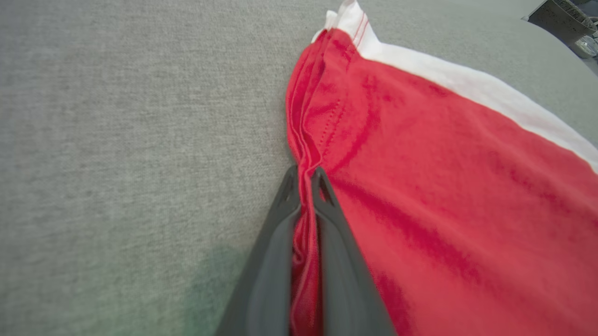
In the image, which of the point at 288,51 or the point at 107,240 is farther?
the point at 288,51

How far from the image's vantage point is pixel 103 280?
6.5cm

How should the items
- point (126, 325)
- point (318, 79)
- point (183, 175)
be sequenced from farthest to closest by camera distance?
point (318, 79)
point (183, 175)
point (126, 325)

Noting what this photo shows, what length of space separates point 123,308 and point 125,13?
0.136 metres

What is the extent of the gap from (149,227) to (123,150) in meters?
0.031

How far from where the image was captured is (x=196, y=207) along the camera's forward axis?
0.265 ft

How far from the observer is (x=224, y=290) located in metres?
0.072

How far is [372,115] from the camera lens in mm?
118

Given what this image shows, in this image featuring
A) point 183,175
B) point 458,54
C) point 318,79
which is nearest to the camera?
point 183,175

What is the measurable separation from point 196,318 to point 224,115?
7.5cm

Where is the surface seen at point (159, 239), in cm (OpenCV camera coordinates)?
(-4.5, 2.5, 7.4)

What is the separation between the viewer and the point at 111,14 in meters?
0.112

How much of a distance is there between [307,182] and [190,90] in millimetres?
67

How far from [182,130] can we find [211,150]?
15mm

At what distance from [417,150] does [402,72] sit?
0.053 m

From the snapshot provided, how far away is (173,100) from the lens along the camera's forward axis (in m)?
0.097

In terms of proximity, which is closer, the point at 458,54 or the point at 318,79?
the point at 318,79

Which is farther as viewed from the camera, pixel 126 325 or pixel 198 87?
pixel 198 87

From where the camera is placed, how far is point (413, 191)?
0.104 m

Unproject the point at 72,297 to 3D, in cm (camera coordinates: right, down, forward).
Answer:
(-6.5, 3.9, 6.2)

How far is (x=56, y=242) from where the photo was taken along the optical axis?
0.066 meters

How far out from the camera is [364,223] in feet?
0.298

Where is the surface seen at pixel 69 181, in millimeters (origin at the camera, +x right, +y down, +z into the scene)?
(-77, 7, 74)
